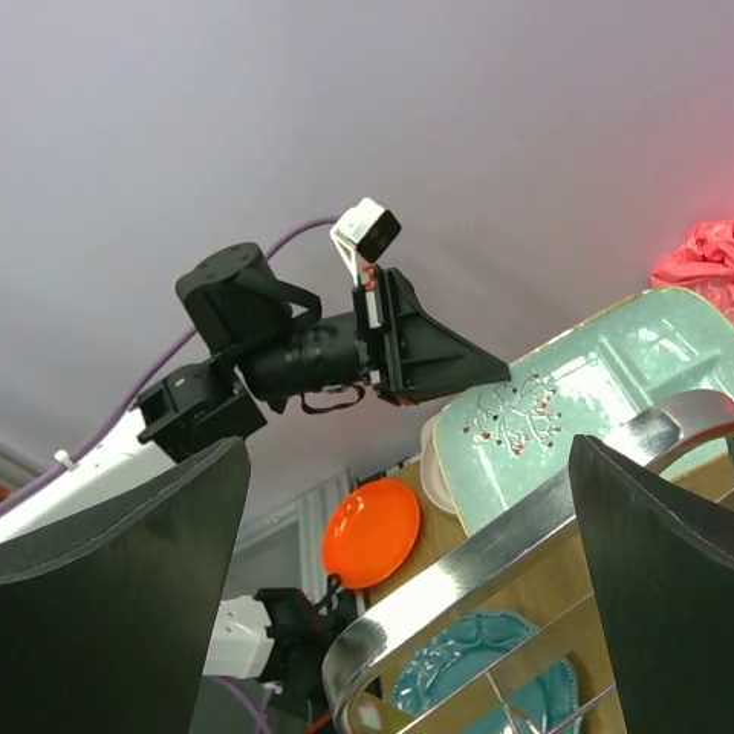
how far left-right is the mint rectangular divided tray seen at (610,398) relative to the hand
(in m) 0.13 m right
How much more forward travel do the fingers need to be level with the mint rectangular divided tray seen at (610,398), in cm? 17 cm
